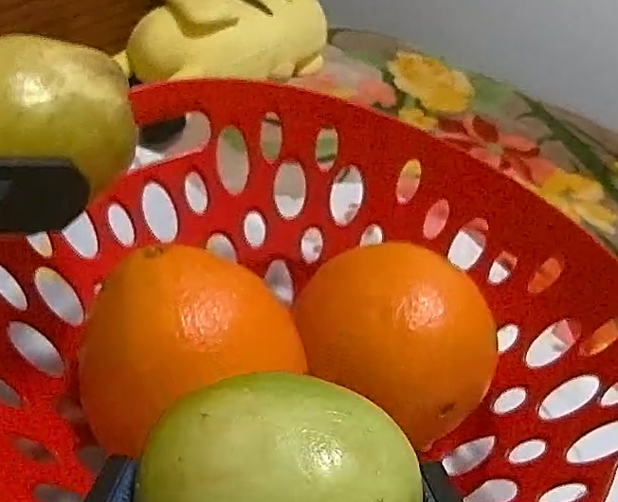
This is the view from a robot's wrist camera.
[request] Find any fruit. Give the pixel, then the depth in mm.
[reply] <279, 494>, 86 millimeters
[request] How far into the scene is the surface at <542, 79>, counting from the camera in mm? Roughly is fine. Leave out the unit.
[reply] 1846
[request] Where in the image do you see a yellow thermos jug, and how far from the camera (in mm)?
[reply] not visible
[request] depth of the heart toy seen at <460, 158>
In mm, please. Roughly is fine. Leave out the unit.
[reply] no heart toy in this image
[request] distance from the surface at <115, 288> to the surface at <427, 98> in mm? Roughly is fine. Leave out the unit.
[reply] 1067
